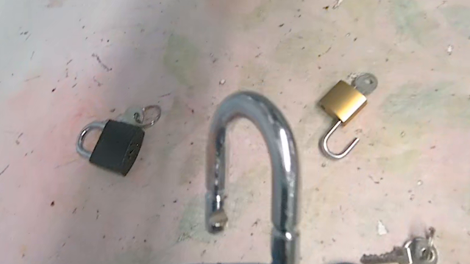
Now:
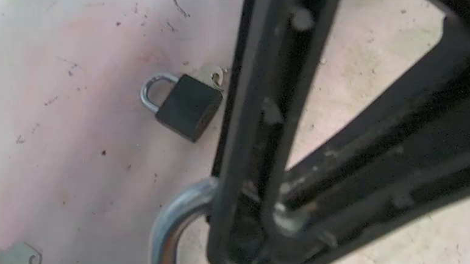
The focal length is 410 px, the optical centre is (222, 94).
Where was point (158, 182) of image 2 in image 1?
[99, 218]
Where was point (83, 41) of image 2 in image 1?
[25, 113]
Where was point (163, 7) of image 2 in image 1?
[89, 67]
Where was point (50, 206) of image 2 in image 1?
[12, 261]
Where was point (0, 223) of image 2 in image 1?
out of view
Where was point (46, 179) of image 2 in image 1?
[6, 239]
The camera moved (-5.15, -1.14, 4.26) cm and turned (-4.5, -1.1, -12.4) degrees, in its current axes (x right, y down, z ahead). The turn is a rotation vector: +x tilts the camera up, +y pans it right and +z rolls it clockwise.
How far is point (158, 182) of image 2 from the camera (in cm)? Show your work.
In image 1: (99, 218)
Lens distortion: small, but non-square pixels can throw off triangulation
Estimated depth ~ 23.8 cm
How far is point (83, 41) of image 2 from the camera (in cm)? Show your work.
In image 1: (25, 113)
Lens distortion: small
Corrected for the turn = (25, 113) rotated by (4.5, 1.1, 12.4) degrees = (38, 39)
Parallax in x = 38 - 83 = -45 px
Pixels from centre = 38 - 222 = -184 px
Depth = (focal length * move right - pixels from centre * move ahead) / parallax = (410 * (-5.15) - (-184) * 4.26) / (-45) = (-2111.5 - (-783.84)) / (-45) = -1327.66 / (-45) = 29.5 cm
